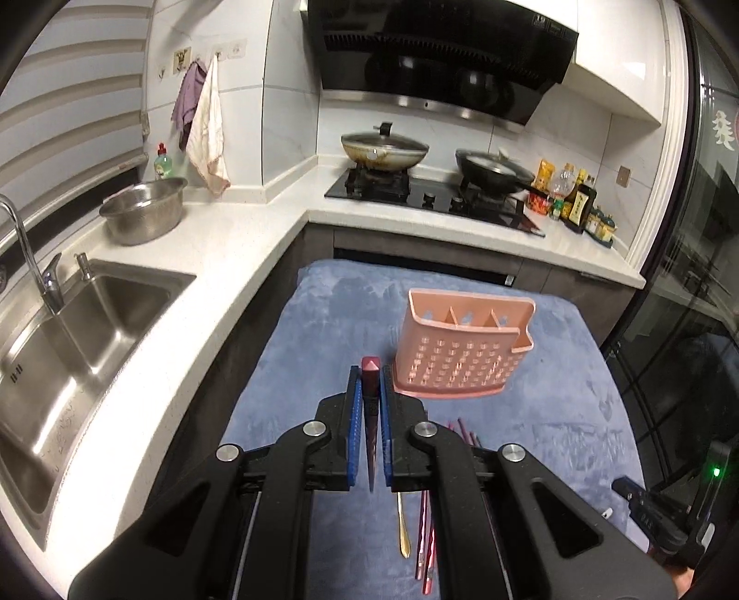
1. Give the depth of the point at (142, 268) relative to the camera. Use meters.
around 0.471 meters
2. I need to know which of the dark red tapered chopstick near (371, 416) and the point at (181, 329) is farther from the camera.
the point at (181, 329)
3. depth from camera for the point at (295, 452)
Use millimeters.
around 63 millimeters
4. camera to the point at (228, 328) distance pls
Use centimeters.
around 41.9 centimeters
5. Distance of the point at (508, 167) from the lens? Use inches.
around 34.2 inches
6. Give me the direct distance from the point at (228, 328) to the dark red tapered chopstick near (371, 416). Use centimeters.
around 37.7 centimeters
